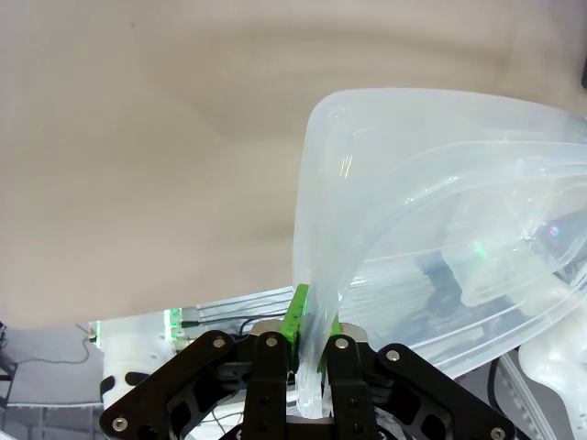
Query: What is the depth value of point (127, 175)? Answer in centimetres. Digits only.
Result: 27.3
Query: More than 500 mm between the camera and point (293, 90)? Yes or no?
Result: no
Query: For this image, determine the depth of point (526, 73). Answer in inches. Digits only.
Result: 11.9
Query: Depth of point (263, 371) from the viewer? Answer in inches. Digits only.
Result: 3.7
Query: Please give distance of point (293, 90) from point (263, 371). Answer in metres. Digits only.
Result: 0.236
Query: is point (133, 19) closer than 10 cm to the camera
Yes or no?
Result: no
